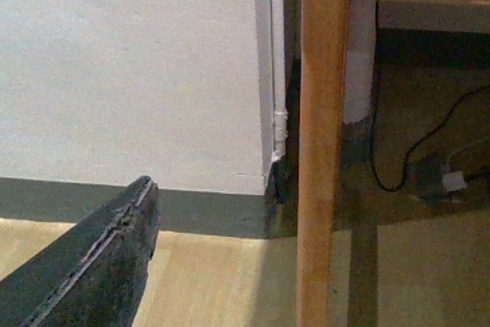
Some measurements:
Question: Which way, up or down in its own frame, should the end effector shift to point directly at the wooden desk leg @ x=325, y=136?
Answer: down

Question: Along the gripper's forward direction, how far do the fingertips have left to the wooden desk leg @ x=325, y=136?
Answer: 35.4 cm

